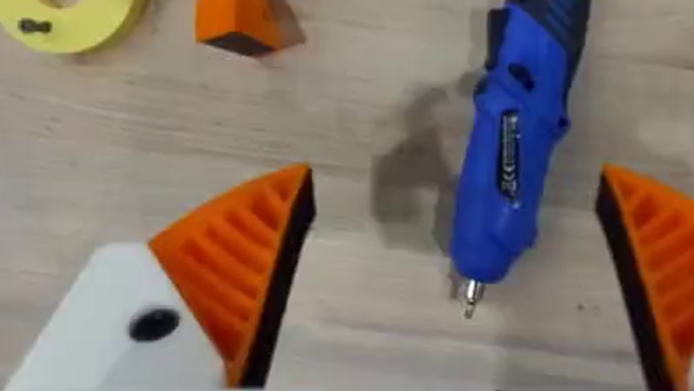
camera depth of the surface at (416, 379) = 0.404 meters
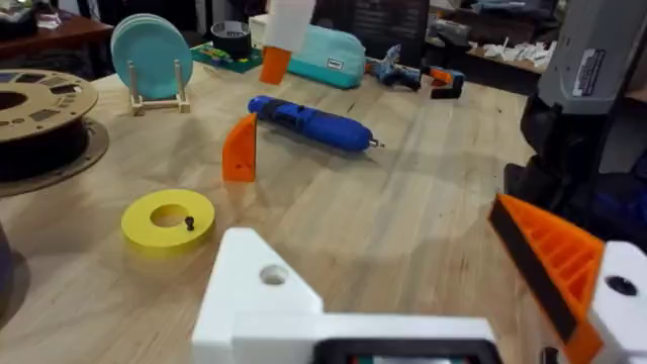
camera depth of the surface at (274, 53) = 0.311 meters
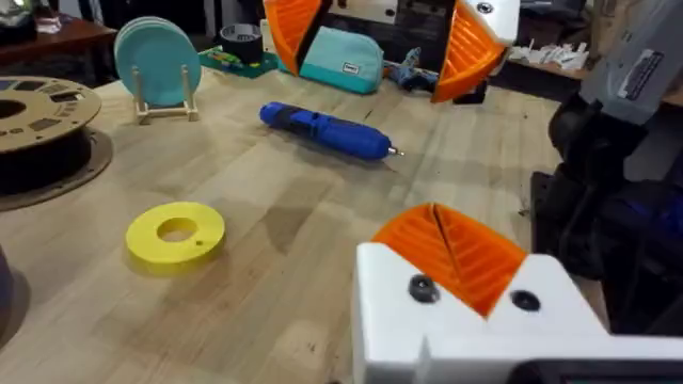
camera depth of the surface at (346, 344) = 0.316 meters
